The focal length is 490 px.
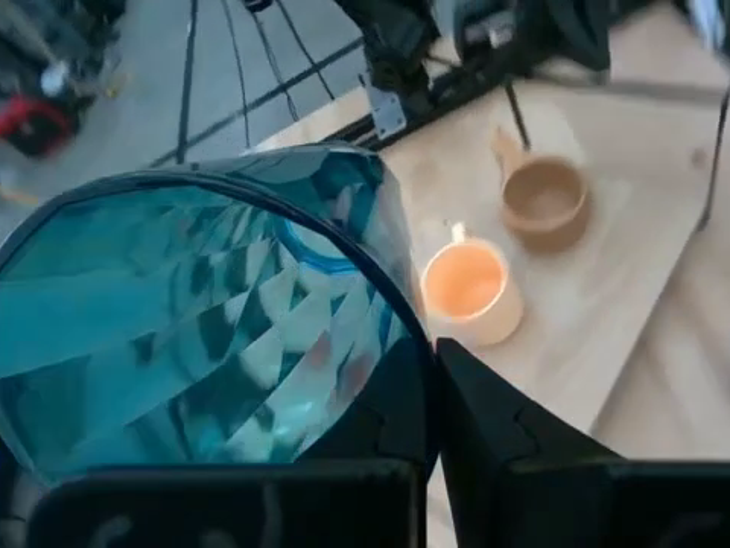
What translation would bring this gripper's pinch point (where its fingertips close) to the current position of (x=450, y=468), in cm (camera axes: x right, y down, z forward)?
(0.1, 1.4, -2.4)

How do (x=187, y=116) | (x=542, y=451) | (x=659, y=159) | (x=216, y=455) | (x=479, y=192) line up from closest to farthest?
(x=542, y=451), (x=216, y=455), (x=659, y=159), (x=479, y=192), (x=187, y=116)

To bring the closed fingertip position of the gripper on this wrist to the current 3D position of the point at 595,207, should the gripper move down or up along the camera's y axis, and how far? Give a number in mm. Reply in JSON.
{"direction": "up", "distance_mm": 94}

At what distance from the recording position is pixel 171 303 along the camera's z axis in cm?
15.6

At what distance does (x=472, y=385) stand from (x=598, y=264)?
1.598 ft

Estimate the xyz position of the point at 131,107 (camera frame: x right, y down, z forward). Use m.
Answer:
(-1.755, -1.254, 3.762)

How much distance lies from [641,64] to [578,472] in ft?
2.508

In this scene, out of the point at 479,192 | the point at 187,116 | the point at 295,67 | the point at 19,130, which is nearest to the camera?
the point at 479,192

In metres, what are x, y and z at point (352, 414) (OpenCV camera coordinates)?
(-0.002, 0.020, 0.070)

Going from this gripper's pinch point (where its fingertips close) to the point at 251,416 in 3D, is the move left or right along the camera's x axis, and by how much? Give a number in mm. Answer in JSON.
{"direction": "left", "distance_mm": 50}

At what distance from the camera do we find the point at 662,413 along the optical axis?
0.456 meters

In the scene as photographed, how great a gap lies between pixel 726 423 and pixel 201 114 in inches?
129.60

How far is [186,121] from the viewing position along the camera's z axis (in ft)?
10.645

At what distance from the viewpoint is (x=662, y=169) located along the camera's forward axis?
0.567 metres

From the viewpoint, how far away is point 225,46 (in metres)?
3.494

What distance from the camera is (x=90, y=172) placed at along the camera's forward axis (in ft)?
11.668

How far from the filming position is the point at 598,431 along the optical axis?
1.510 feet

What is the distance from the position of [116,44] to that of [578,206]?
5.234 meters

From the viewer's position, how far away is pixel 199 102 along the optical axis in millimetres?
3268

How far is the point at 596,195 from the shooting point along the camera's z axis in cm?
54.5

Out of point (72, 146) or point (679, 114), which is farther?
point (72, 146)

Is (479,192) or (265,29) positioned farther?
(265,29)

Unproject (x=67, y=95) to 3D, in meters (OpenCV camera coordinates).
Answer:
(-2.398, -1.442, 4.041)

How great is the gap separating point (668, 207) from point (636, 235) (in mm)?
43

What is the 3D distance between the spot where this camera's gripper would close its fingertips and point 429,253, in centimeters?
57.6

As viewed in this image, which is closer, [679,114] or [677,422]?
[677,422]

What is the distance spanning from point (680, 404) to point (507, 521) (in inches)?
19.46
